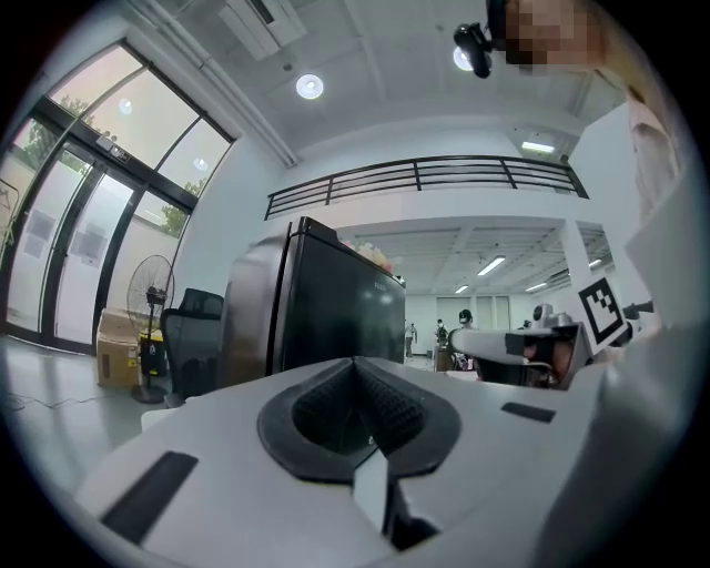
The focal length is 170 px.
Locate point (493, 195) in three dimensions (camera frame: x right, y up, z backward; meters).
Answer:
(1.879, 1.106, -1.706)

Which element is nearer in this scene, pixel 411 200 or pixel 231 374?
pixel 231 374

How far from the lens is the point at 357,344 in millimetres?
312

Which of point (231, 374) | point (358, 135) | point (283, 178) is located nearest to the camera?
point (231, 374)

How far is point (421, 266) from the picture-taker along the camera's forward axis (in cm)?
407.3

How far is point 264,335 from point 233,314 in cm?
20.2

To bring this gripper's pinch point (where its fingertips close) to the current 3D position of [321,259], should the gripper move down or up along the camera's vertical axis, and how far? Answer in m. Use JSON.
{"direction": "up", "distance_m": 0.084}

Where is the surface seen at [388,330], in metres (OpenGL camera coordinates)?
(0.094, -0.134, -0.415)

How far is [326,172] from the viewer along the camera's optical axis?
3.109 metres

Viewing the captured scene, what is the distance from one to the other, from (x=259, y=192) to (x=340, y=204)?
2067mm

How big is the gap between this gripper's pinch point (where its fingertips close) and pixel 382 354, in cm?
30.8

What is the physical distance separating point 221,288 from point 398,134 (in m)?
4.515

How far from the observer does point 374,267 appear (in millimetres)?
382

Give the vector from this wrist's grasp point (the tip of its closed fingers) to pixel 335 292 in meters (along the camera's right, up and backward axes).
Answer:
(-0.036, 0.030, -0.167)

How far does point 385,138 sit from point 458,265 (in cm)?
342.3

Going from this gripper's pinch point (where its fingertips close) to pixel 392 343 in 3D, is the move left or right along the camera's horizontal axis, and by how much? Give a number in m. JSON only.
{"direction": "right", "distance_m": 0.099}

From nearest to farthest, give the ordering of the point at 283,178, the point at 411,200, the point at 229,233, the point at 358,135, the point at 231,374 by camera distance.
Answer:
the point at 231,374 → the point at 411,200 → the point at 229,233 → the point at 358,135 → the point at 283,178

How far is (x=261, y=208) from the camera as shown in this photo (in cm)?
319.7

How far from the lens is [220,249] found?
8.009 ft

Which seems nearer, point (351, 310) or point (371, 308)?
point (351, 310)

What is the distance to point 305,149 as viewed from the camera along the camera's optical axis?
10.864ft

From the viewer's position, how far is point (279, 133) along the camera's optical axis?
9.980 ft

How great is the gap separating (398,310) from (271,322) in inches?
14.21

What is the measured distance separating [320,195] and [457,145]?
9.031 ft

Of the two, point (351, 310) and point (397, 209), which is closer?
point (351, 310)

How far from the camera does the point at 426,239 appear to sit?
113.88 inches

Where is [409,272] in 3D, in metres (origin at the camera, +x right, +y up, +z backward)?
(1.588, 0.165, -4.479)
